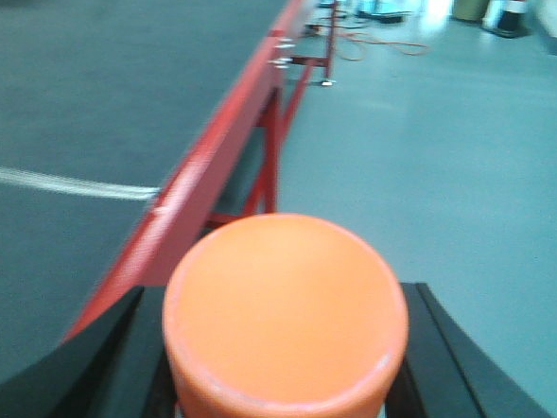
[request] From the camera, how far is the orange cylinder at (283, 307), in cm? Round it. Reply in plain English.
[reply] Relative to the camera, the orange cylinder at (283, 307) sits at a depth of 9 centimetres.
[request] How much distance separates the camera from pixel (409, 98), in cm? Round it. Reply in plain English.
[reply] The range from the camera to pixel (409, 98) is 256 centimetres.
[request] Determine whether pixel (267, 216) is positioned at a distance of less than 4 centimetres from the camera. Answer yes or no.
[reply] no
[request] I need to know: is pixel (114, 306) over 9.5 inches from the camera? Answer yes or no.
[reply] no
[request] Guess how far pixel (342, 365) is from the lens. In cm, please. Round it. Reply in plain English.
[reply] Pixel (342, 365) sits 8 centimetres from the camera.
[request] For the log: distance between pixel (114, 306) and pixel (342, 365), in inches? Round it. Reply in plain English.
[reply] The vector from pixel (114, 306) to pixel (342, 365) has a length of 2 inches.
